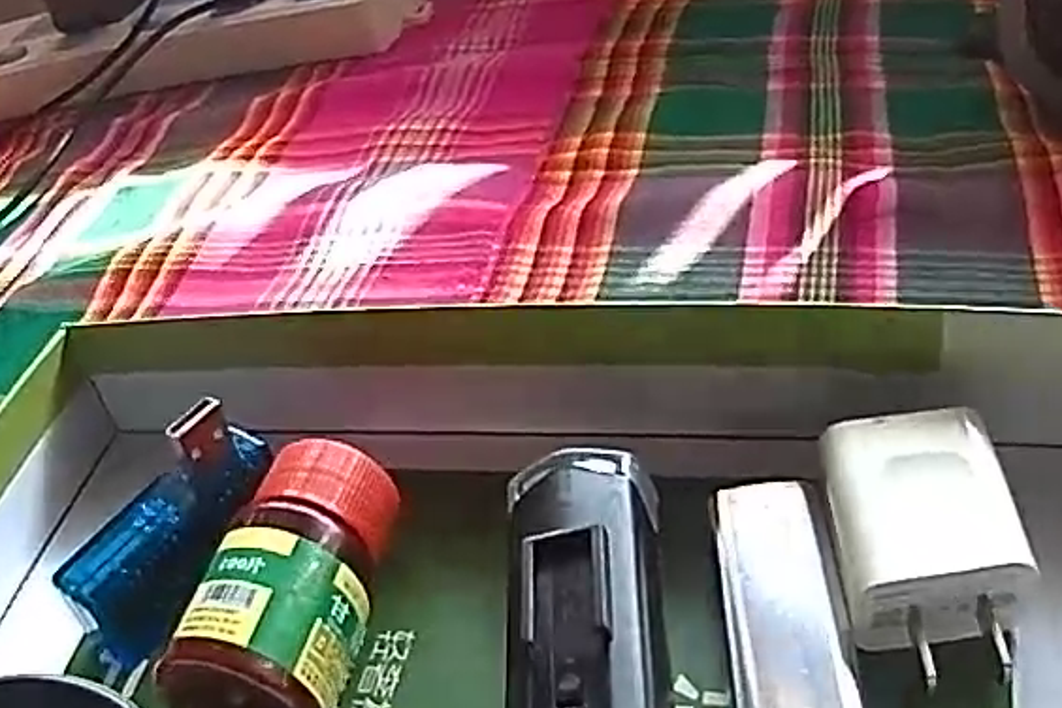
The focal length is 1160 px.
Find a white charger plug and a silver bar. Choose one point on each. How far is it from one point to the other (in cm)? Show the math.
White charger plug: at (919, 530), depth ≈ 19.6 cm
Silver bar: at (788, 671), depth ≈ 19.2 cm
Gap in the image plane ≈ 3.3 cm
Depth gap = 19.6 - 19.2 = 0.4 cm
Straight-line distance = √(gap in the image plane² + depth gap²) = √(3.3² + 0.4²) = 3.3 cm
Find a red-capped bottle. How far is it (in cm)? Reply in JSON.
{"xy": [279, 595], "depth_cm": 19.3}
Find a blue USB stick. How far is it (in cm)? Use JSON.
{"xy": [138, 539], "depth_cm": 21.7}
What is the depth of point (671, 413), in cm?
24.0
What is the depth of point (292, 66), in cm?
43.9
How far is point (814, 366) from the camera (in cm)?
22.8
